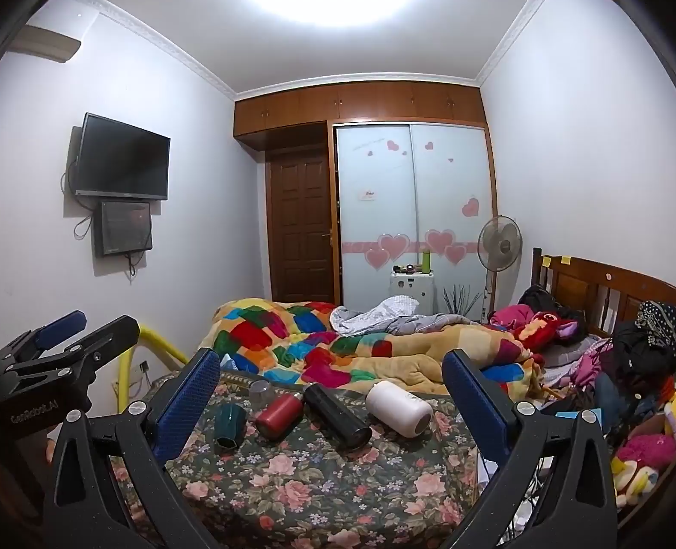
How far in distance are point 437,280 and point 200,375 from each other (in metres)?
2.420

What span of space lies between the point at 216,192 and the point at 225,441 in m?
2.211

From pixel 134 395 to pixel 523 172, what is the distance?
3.054m

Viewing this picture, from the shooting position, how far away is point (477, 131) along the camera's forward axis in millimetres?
2020

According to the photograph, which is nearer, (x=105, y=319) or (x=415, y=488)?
(x=415, y=488)

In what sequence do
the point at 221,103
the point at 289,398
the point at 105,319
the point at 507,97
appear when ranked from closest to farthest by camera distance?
the point at 289,398 → the point at 105,319 → the point at 507,97 → the point at 221,103

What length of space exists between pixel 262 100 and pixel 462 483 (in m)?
3.073

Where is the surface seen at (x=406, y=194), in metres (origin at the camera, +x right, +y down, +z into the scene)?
(0.619, -0.723, 2.257)

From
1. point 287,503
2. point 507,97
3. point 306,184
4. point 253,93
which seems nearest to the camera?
point 287,503

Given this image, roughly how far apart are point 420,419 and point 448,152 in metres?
2.354

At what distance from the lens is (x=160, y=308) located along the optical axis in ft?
4.775

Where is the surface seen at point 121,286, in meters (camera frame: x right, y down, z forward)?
(-1.208, 0.063, 1.114)

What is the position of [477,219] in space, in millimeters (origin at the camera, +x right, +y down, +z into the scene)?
(1293, -507, 2174)

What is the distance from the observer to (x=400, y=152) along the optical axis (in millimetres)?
2199

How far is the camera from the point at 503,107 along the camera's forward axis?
156.6 cm

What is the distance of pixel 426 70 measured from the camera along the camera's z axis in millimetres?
1863

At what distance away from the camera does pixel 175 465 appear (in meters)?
0.351

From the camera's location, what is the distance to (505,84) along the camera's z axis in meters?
1.404

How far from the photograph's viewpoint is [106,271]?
100.2cm

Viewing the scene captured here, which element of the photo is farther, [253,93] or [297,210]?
[297,210]

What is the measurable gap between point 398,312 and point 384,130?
181.4 cm

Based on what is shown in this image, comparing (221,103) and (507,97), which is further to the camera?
(221,103)

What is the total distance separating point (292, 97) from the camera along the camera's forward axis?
219.7 cm
